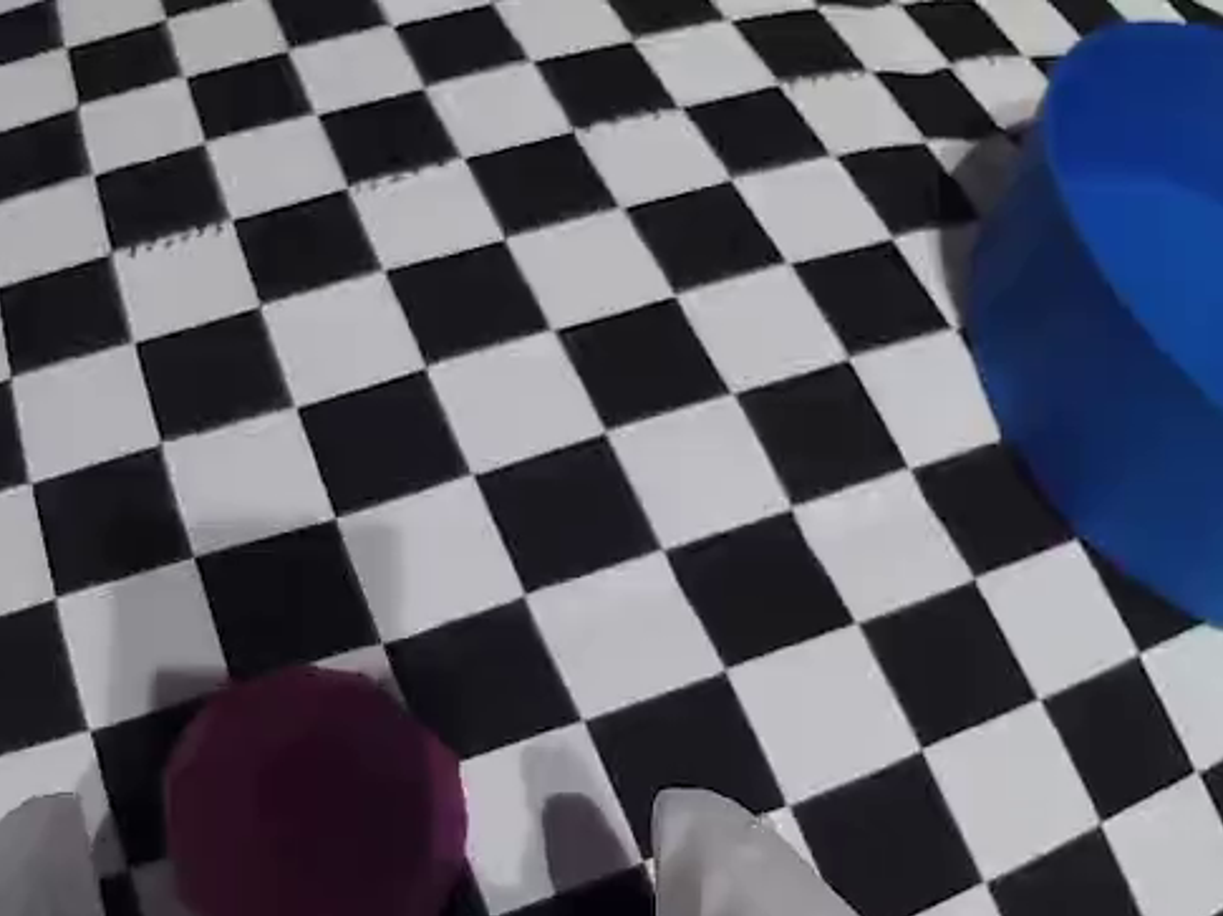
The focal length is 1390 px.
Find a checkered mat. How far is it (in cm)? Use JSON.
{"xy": [462, 382], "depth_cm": 20.1}
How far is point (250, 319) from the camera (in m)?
0.205
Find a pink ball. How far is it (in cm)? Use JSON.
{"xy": [313, 813], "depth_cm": 14.1}
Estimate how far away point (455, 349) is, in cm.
20.4
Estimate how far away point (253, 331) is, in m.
0.204
